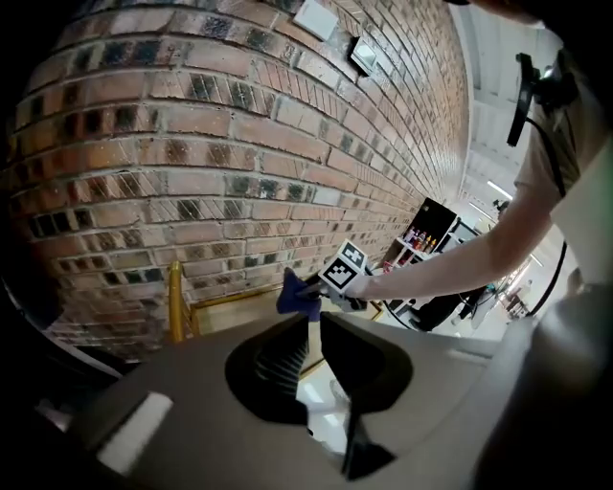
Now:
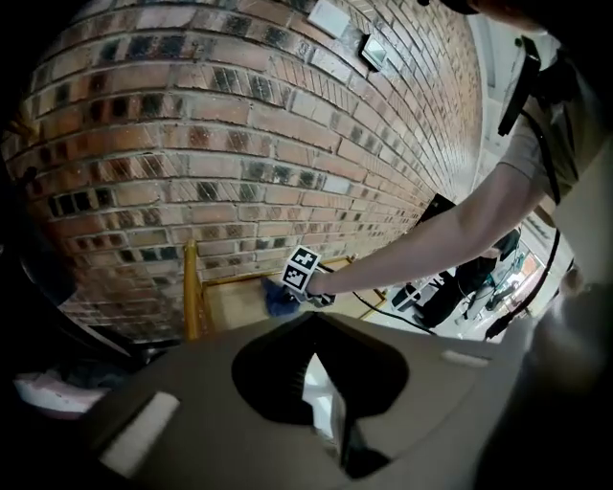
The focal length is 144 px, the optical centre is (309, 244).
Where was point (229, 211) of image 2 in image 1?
[214, 229]
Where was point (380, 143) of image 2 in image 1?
[371, 151]
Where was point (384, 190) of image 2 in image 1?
[375, 199]
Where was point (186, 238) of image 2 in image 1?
[170, 260]
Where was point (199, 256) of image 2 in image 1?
[185, 276]
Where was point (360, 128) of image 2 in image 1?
[350, 136]
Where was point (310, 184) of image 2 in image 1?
[300, 197]
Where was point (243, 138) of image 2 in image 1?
[225, 151]
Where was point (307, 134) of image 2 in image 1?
[295, 145]
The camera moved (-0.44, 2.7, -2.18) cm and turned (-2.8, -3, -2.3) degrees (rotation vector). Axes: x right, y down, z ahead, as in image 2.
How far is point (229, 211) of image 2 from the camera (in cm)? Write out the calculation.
Match in image 1: (214, 229)
Lens distortion: too large to triangulate
Estimated depth ≈ 34.8 cm
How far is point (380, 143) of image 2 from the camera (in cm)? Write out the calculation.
Match in image 1: (371, 151)
Lens distortion: too large to triangulate
Estimated depth ≈ 42.9 cm
